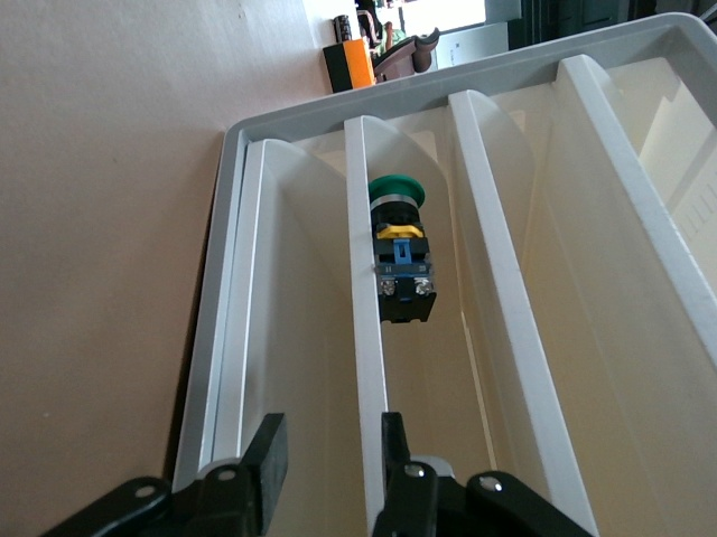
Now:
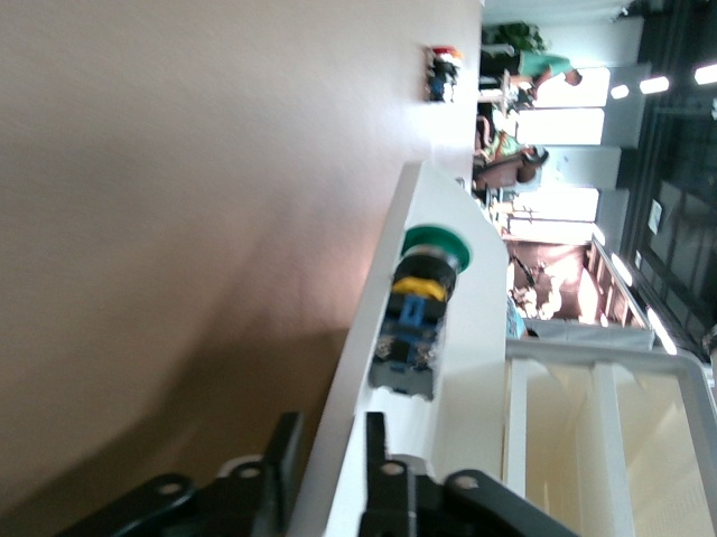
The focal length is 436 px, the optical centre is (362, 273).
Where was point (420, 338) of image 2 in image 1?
moved
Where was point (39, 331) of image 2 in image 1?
out of view
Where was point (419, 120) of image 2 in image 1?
out of view
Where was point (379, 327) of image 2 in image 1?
moved
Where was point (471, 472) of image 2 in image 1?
on the gripper
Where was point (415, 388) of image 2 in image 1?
moved
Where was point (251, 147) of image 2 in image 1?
out of view
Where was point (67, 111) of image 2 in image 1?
out of view
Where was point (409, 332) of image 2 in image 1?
moved
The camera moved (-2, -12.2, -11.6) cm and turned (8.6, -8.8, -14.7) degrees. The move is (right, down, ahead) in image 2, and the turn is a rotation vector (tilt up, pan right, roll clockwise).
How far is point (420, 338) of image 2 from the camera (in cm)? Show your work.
In image 1: it moved, so can't triangulate
Estimated depth ~ 19.2 cm
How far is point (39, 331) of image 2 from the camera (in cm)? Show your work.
In image 1: out of view, so can't triangulate
Estimated depth ~ 12.1 cm
